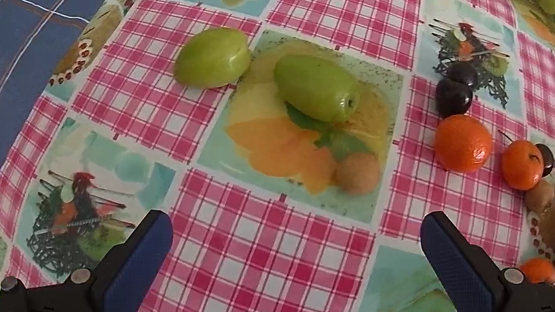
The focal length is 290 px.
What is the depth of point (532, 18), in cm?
26.4
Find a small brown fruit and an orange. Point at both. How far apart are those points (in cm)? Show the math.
Small brown fruit: pixel (358, 172), depth ≈ 16.2 cm
Orange: pixel (462, 138), depth ≈ 16.0 cm
Offset across the image ≈ 7.0 cm
Depth offset = 16.2 - 16.0 = 0.2 cm
Total distance = sqrt(offset across the image^2 + depth offset^2) = sqrt(7.0^2 + 0.2^2) = 7.0 cm
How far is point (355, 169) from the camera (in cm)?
16.3
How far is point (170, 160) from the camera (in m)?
0.176
